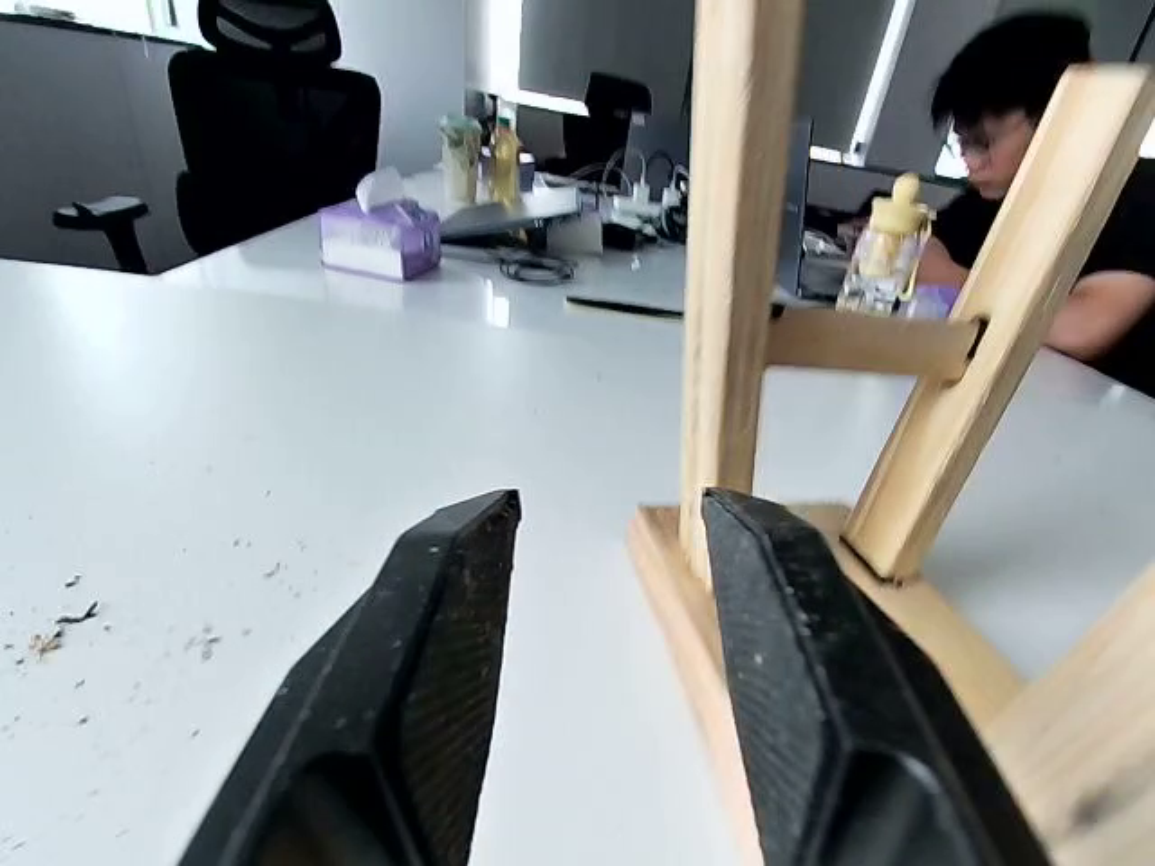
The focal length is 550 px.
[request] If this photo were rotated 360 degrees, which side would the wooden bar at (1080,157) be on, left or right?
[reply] Right
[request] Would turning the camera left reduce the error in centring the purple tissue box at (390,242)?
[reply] Yes
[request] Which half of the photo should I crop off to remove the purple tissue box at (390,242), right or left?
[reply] Left
